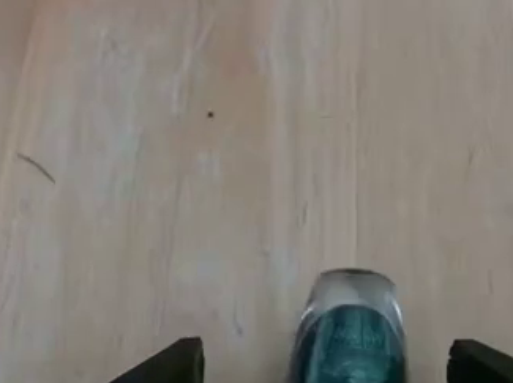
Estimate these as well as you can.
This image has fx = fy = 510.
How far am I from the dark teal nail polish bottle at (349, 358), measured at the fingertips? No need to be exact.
1 cm.

